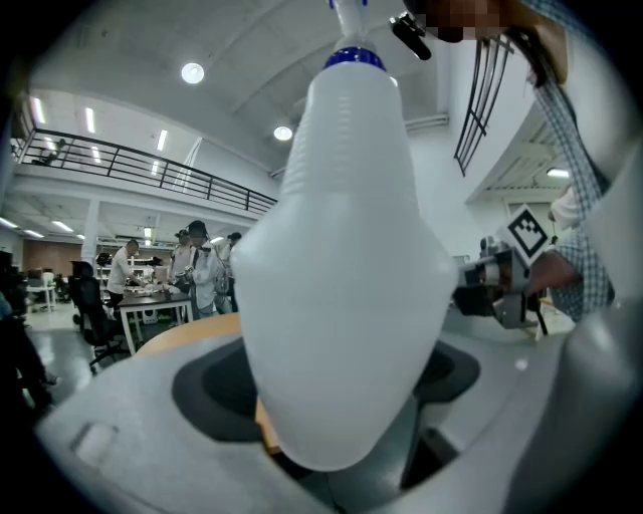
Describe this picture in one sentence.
A white plastic bottle with a blue collar fills the middle of a fisheye view of a bright, open workspace, with people standing near tables in the background and a person in a checked shirt at the right.
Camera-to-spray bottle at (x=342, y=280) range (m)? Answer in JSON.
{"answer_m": 0.06}
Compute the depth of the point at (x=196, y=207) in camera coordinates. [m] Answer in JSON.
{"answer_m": 2.40}
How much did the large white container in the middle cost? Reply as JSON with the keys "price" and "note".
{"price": null, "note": "The price can't be told from the photo."}
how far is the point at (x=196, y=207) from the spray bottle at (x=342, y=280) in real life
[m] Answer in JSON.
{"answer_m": 3.61}
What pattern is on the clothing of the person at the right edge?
A checked pattern
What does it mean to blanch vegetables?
Boil them briefly, then cool them in ice water
